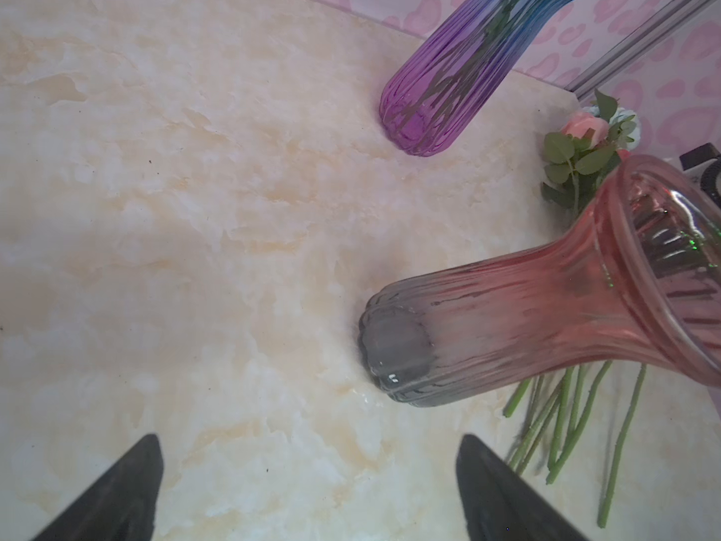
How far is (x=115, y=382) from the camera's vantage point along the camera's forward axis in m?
0.209

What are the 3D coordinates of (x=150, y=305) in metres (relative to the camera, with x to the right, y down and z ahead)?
(-0.160, 0.025, 0.234)

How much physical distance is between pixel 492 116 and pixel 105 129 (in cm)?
53.5

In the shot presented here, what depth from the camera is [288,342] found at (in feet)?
0.921

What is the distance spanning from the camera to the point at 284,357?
0.902ft

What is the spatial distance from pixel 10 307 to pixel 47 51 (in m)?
0.216

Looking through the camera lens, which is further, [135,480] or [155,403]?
[155,403]

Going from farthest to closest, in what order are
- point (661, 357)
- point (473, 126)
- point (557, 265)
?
point (473, 126)
point (557, 265)
point (661, 357)

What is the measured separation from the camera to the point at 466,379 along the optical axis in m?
0.244

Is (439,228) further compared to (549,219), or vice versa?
(549,219)

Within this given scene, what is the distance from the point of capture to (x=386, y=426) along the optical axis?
0.996 feet

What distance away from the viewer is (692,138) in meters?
0.655

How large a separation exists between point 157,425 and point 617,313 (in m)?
0.262

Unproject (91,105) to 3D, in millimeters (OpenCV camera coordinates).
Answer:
(-233, -134, 255)

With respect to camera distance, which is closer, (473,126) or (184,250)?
(184,250)

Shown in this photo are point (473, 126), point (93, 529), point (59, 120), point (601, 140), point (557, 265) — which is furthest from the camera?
point (601, 140)

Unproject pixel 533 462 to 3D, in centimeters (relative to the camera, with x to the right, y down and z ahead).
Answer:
(17.0, 18.0, 37.5)

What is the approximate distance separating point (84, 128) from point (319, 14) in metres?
0.338

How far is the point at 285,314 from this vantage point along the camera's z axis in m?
0.287

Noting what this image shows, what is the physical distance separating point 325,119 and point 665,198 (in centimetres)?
30.3

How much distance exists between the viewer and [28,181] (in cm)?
21.5

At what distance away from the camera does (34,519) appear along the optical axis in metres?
0.169

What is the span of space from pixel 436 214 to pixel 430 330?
20.7 centimetres
